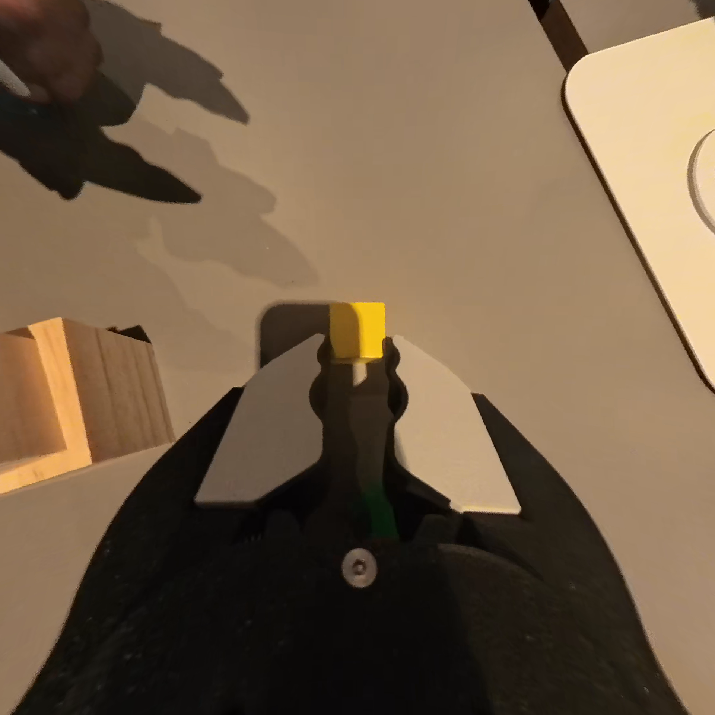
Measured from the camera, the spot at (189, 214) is 16 cm away.
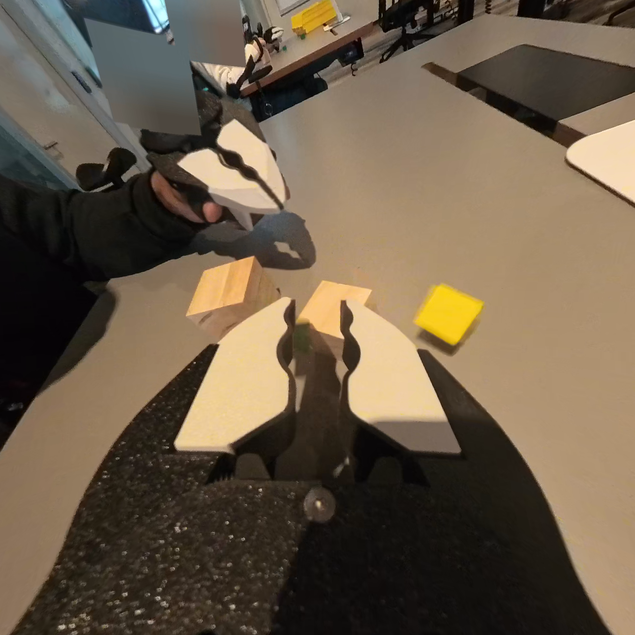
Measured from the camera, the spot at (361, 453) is 7 cm away.
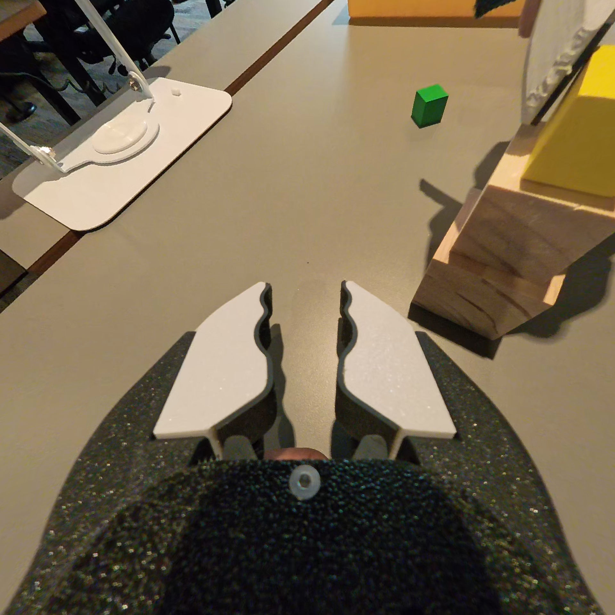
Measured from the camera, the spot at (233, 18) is 40 cm away.
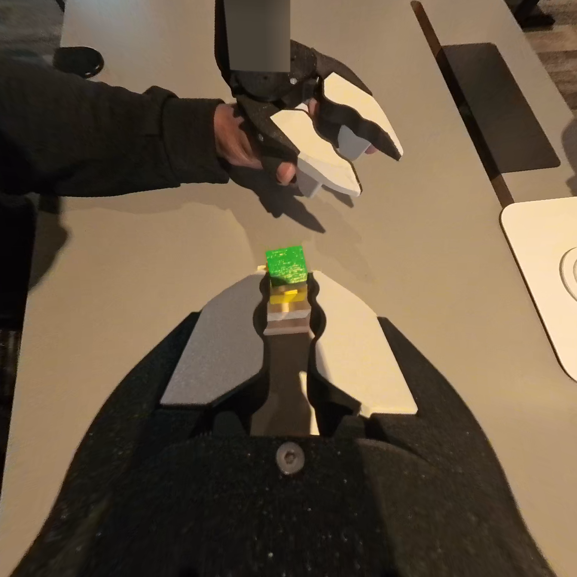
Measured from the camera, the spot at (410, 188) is 32 cm away.
